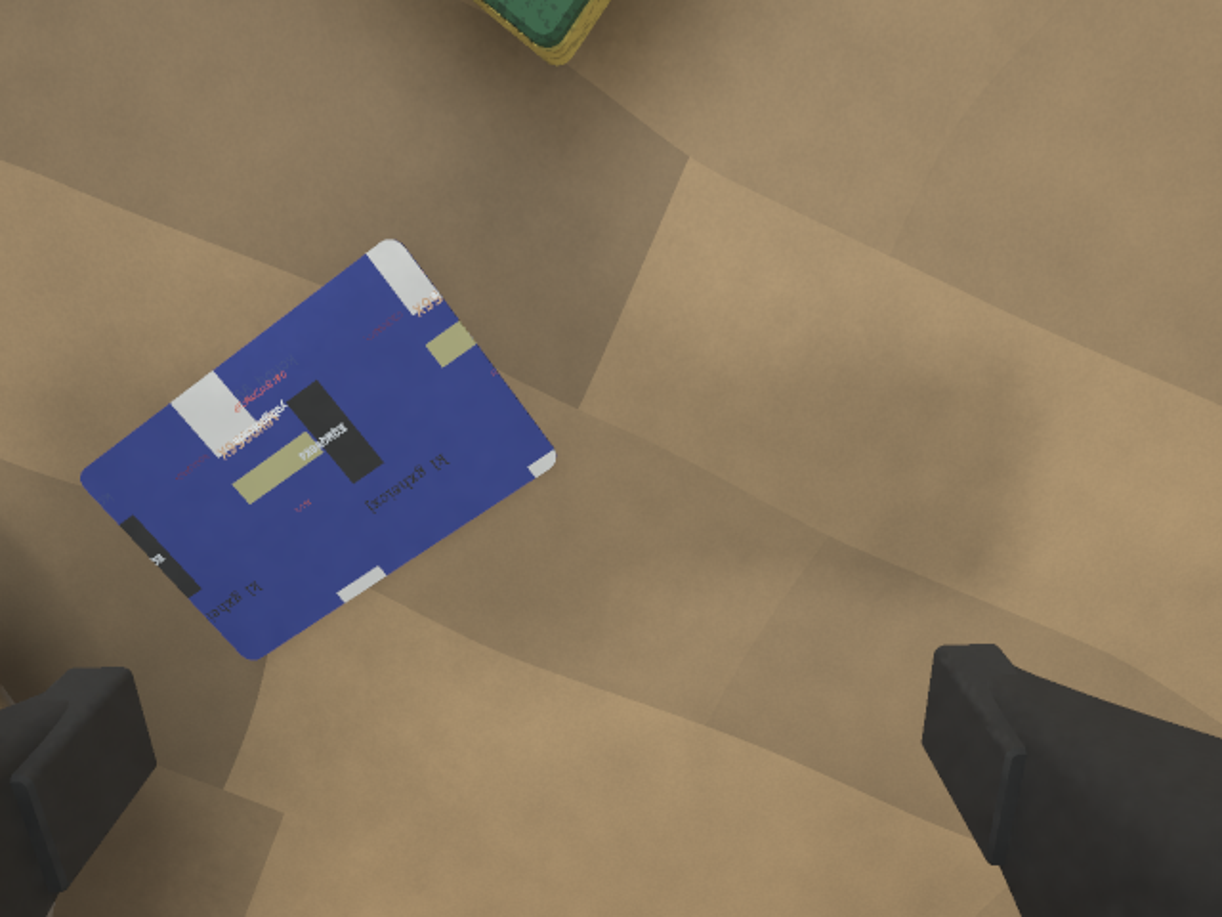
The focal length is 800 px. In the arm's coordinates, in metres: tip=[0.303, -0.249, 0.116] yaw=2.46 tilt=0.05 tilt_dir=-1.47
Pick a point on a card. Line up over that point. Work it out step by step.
Card: pixel (321, 455)
Where the gripper would land: (569, 528)
Offset right in the picture ≈ -0.049 m
Offset up in the picture ≈ 0.017 m
Picture right, in the arm's axes = (cos(yaw), sin(yaw)) = (cos(2.46), sin(2.46)) = (-0.777, 0.630)
Picture up, in the arm's axes = (-sin(yaw), cos(yaw)) = (-0.630, -0.777)
Move = offset right · picture right + offset up · picture up = -0.049 · (-0.777, 0.630) + 0.017 · (-0.630, -0.777) = (0.027, -0.044) m
Goal = tip + move = (0.303, -0.249) + (0.027, -0.044) = (0.330, -0.293) m
Distance to move = √(0.027² + (-0.044)²) = 0.052 m
Already lined up (within 0.02 m)? 0.052 ≥ 0.02, so no
